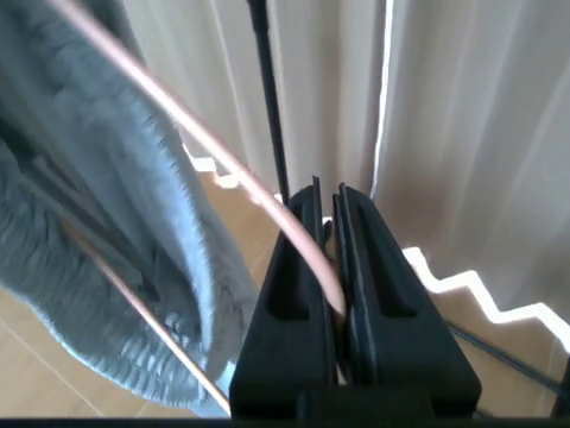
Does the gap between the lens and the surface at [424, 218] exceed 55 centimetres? Yes.
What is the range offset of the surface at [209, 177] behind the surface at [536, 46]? It's 91 centimetres deeper.
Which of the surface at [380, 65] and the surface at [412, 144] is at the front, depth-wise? Closer: the surface at [380, 65]
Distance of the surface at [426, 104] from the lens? Roughly 68 centimetres.
